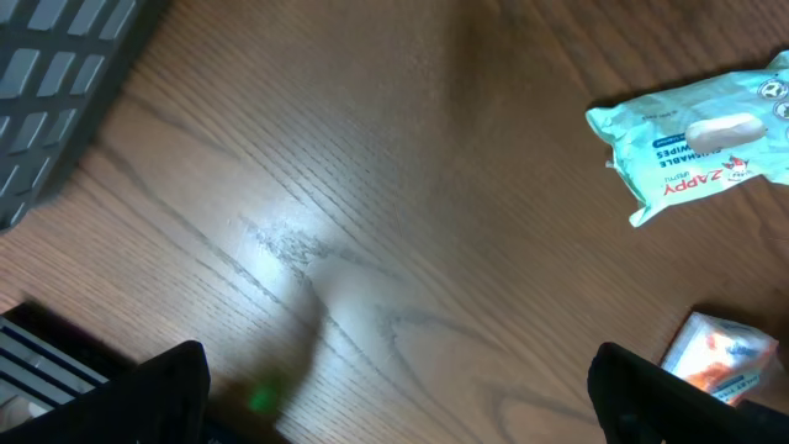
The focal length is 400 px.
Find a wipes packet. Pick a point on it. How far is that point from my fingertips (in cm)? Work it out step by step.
Where the fingertips would meet: at (393, 364), depth ≈ 9.5 cm
Wipes packet: at (672, 174), depth ≈ 23.7 cm
Ahead = object depth - fingertip depth = 23.7 - 9.5 = 14.2 cm
Right of the fingertips ≈ 16.5 cm
Down from the fingertips ≈ -6.3 cm
Total distance = √(ahead² + right² + down²) = √(14.2² + 16.5² + (-6.3)²) = 22.7 cm
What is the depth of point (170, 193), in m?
0.290
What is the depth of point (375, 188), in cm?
28.6
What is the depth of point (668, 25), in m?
0.253
